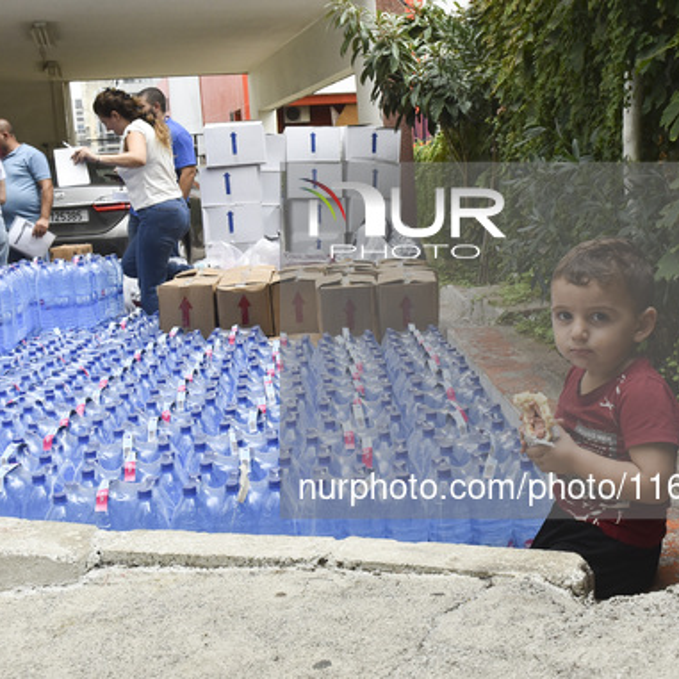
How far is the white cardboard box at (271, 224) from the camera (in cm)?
980.5
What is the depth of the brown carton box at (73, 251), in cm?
794.9
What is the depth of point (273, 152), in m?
10.16
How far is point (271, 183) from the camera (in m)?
9.89
